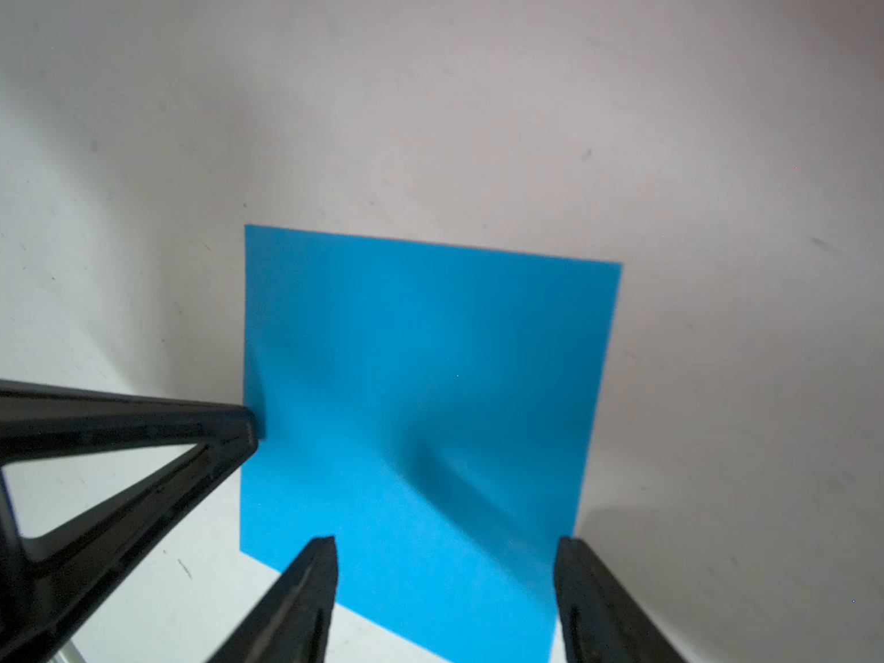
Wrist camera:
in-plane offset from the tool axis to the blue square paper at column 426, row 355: 0.00 meters left; 0.03 meters up
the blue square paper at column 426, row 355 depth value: 0.11 meters
